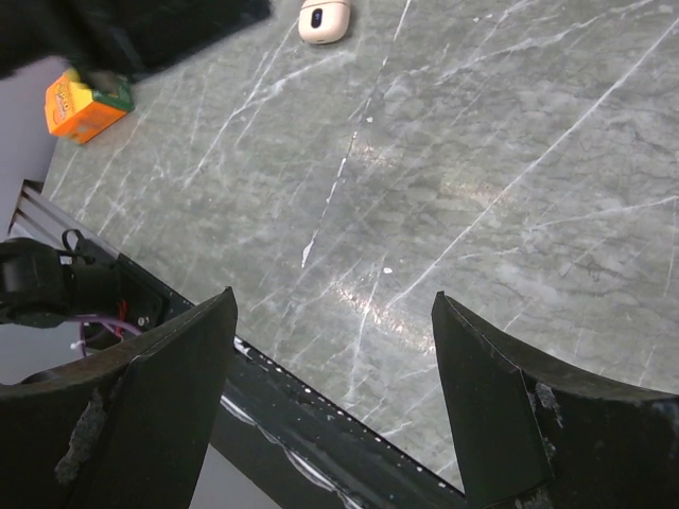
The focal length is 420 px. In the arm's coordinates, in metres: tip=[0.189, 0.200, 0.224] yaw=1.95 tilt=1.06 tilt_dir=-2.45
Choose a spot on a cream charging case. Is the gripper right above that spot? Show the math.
Cream charging case: at (324, 20)
Spot straight below the gripper: (472, 300)
Error right in the picture ~ -0.123 m
Error up in the picture ~ 0.264 m
Picture right, in the arm's axes = (cos(yaw), sin(yaw)) = (cos(1.95), sin(1.95)) = (-0.370, 0.929)
Picture up, in the arm's axes = (-sin(yaw), cos(yaw)) = (-0.929, -0.370)
Move = error right * picture right + error up * picture up = -0.123 * (-0.370, 0.929) + 0.264 * (-0.929, -0.370) = (-0.200, -0.212) m
Goal = tip + move = (0.189, 0.200) + (-0.200, -0.212) = (-0.011, -0.012) m
Distance to move = sqrt((-0.200)**2 + (-0.212)**2) = 0.291 m
Lined up (within 0.02 m)? 0.291 >= 0.02, so no
